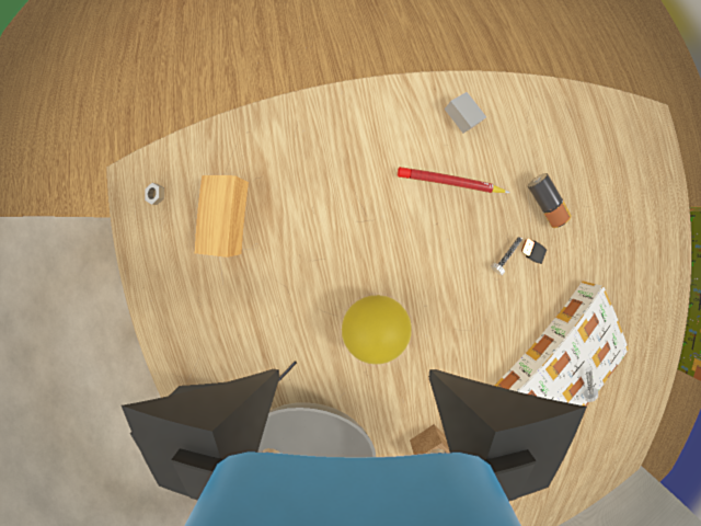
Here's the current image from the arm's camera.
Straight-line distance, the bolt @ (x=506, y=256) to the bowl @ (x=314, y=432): 262 millimetres.
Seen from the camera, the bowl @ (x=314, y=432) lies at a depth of 262 millimetres.
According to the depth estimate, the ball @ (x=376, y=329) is 197 millimetres from the camera.
